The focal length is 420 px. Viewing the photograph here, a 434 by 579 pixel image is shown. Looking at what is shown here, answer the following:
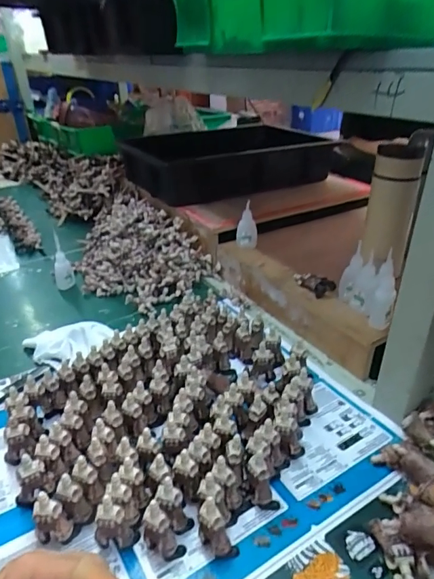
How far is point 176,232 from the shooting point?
31.98 inches

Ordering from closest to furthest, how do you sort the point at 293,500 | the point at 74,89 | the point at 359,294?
1. the point at 293,500
2. the point at 359,294
3. the point at 74,89

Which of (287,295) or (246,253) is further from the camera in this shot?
(246,253)

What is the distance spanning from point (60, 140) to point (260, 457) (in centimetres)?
136.1

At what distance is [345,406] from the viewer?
0.502 m

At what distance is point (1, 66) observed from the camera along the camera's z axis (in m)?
1.662

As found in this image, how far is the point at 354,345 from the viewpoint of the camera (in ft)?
1.757

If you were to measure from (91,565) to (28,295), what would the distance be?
0.568 metres

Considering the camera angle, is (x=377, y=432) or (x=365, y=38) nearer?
(x=365, y=38)

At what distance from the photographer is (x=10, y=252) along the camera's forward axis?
35.96 inches

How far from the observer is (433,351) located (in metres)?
0.433

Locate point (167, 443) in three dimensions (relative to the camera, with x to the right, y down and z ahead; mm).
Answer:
(-49, 150, 413)

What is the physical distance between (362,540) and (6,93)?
1953mm

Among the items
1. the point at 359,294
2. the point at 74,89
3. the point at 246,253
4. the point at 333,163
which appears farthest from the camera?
the point at 74,89

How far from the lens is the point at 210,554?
1.173 ft

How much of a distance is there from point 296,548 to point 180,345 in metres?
0.270

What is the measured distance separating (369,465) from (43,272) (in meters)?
0.673

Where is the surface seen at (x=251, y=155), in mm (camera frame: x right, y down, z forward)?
(73, -280, 888)

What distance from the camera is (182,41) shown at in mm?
641

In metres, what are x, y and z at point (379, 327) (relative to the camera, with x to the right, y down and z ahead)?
(0.204, 0.048, 0.534)

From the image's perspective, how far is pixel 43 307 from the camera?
0.733 metres

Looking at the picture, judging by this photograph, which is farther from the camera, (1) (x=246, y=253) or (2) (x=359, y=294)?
(1) (x=246, y=253)

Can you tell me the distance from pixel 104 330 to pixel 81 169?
0.658 metres
